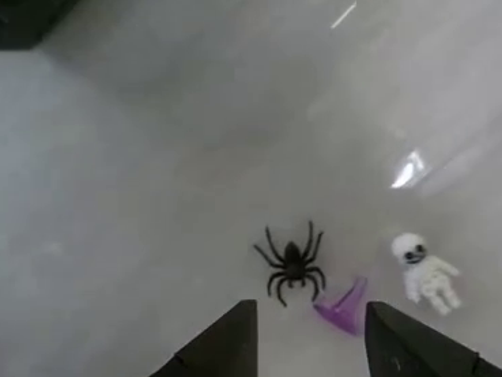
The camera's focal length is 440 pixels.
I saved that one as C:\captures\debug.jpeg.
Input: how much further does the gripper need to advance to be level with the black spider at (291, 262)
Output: 6.8 centimetres
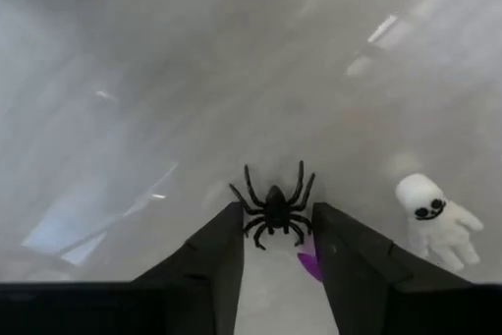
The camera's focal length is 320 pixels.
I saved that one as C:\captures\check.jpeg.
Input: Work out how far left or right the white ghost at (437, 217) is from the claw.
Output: right by 4.5 centimetres
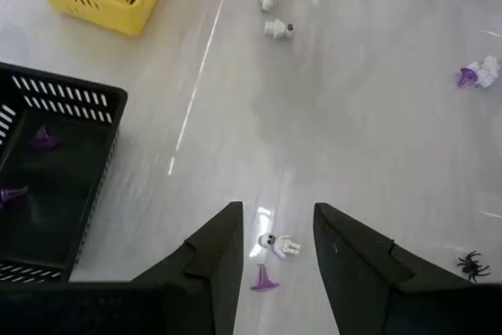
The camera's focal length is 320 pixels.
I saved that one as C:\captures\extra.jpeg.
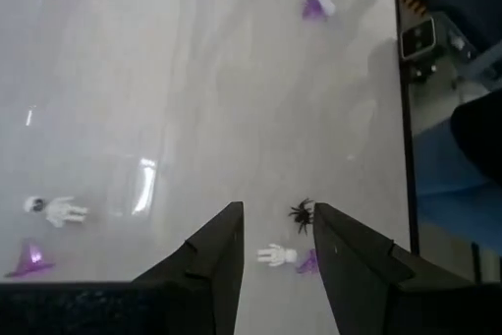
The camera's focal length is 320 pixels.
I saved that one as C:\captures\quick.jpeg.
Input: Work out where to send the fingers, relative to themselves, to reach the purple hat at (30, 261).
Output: left by 14.7 centimetres, down by 7.0 centimetres, forward by 6.5 centimetres
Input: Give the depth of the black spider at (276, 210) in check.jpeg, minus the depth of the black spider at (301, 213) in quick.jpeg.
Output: -19.5 centimetres
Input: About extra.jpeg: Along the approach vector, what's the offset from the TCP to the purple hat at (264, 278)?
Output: 12.8 centimetres
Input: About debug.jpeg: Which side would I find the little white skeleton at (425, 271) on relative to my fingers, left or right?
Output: right
